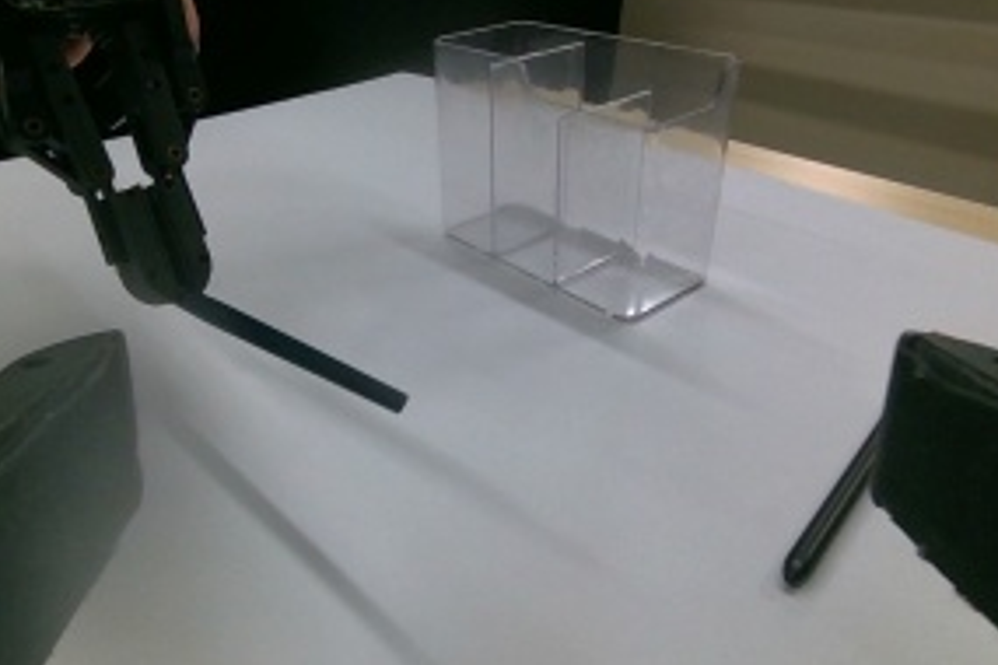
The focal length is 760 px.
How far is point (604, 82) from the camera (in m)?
0.348
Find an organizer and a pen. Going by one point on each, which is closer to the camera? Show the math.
Organizer: at (579, 113), depth ≈ 29.5 cm
Pen: at (828, 519), depth ≈ 21.4 cm
Compare the depths: 21.4 < 29.5
Closer to the camera: pen
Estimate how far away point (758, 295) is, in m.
0.334
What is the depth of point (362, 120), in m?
0.585
